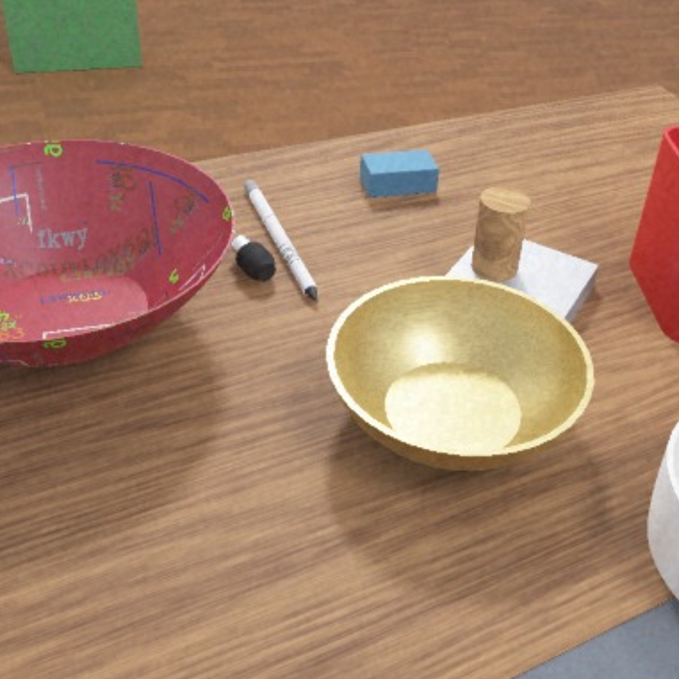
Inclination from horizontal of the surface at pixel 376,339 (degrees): 52
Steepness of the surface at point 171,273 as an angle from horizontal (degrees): 44
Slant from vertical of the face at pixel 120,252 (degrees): 47
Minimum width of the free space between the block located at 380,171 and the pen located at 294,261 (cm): 6.8
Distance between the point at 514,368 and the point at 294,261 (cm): 14.8
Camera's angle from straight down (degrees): 50
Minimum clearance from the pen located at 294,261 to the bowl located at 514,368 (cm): 5.3
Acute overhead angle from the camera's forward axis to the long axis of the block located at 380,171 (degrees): 76
